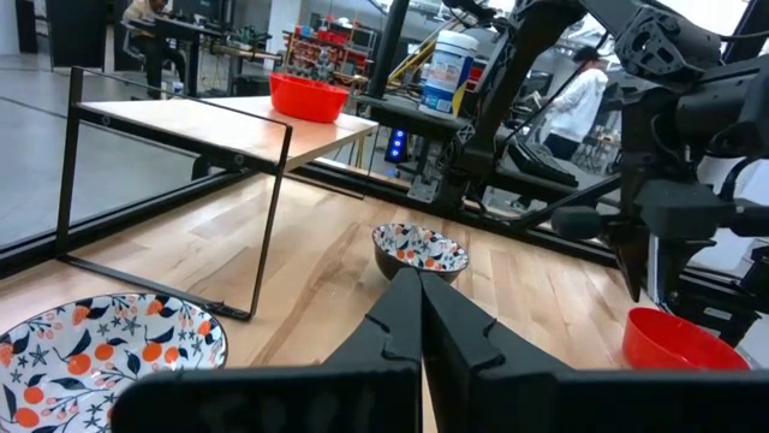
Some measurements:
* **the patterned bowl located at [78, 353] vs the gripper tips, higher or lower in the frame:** Lower.
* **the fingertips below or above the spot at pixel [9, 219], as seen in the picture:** Below.
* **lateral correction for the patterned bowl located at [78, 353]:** Left.
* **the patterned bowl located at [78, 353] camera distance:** 28.6 centimetres.
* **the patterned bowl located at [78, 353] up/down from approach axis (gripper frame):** 13.5 centimetres down.
